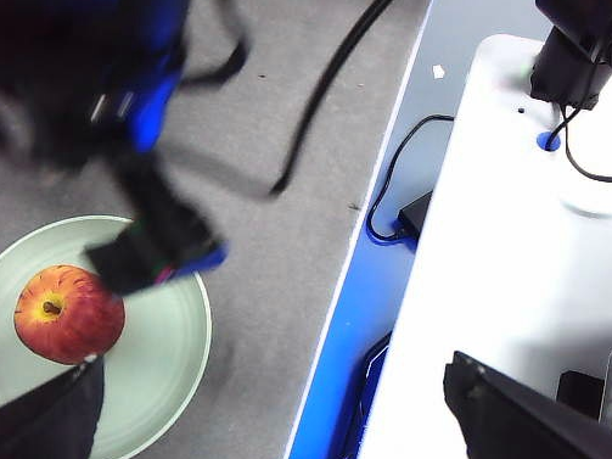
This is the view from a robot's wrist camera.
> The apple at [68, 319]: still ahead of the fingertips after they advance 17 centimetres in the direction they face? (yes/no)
yes
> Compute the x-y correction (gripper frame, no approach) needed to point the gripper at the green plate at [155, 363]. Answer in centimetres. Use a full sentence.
The alignment correction needed for the green plate at [155, 363] in gripper coordinates is 9.5 centimetres left and 15.5 centimetres down.
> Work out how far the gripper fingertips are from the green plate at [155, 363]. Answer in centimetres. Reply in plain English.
Straight-line range from the fingertips to the green plate at [155, 363]: 31.8 centimetres.
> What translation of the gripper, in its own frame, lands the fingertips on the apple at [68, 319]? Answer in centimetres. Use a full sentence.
The fingertips will meet the apple at [68, 319] after a gripper-frame move of 13.9 centimetres left, 9.5 centimetres down and 21.8 centimetres forward.
